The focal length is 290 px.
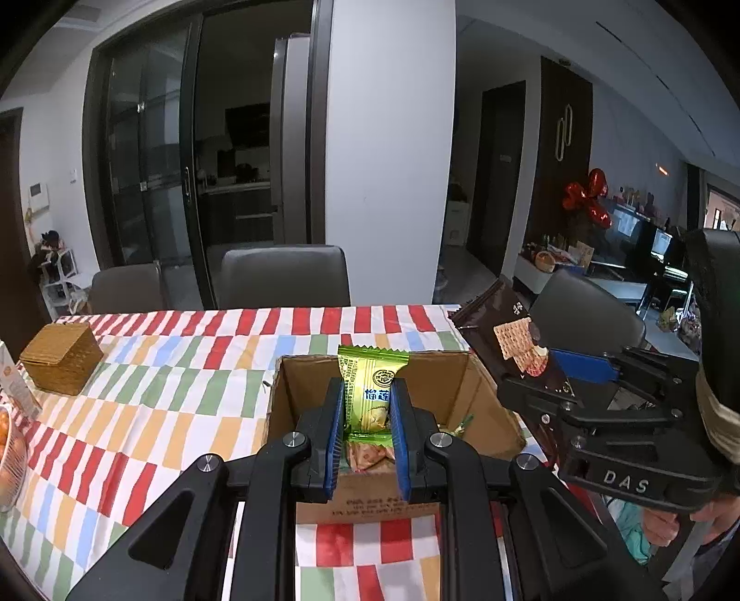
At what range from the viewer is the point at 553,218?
6.905ft

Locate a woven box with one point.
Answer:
(63, 358)

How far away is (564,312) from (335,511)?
2.580 ft

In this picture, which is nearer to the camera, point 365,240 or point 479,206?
point 365,240

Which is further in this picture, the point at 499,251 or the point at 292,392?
the point at 499,251

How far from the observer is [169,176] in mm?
1173

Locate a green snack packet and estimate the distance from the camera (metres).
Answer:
(373, 391), 0.115 metres

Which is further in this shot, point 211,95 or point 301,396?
point 211,95

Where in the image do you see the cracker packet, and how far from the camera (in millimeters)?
[514,338], 154 millimeters

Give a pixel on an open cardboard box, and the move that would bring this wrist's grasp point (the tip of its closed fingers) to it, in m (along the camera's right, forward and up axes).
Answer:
[486, 407], offset (0.136, 0.161, -0.071)

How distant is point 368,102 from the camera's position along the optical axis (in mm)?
1030

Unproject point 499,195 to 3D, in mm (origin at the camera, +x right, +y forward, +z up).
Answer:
(1434, 2652, 1289)

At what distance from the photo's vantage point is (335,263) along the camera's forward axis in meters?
0.781

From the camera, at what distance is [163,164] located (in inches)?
44.36

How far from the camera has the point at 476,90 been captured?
2.562m

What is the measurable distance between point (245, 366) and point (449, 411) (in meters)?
0.372

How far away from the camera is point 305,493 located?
64 millimetres

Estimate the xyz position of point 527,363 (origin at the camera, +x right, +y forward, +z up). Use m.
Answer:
(0.097, 0.150, -0.029)

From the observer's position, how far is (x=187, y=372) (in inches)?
18.48

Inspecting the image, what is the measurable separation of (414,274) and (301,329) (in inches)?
40.42

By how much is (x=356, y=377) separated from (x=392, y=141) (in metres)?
1.325
